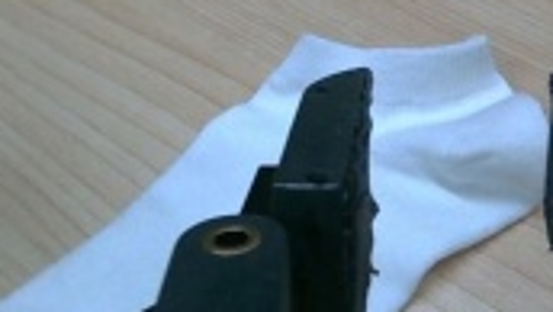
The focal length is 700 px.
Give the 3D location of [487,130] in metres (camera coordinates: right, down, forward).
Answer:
(0.058, -0.007, 0.185)

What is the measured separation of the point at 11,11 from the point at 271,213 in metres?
0.249

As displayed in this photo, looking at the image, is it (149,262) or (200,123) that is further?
(200,123)

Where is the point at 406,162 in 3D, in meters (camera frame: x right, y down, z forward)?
(0.036, 0.002, 0.189)

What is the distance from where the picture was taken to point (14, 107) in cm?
25.6

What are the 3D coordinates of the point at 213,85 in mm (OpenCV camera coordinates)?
(-20, -24, 236)

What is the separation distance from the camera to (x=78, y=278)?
197 mm

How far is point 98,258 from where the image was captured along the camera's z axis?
0.654ft

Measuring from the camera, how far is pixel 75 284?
196mm

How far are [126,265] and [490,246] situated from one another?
0.310 feet

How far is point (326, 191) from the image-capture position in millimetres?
74

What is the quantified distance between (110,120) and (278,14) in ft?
0.217

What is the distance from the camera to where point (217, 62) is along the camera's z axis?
0.794 ft

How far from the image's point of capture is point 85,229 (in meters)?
0.213

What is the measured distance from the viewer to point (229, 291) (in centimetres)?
6.5

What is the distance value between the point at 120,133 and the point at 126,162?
0.043 feet

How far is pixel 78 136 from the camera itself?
0.238 m
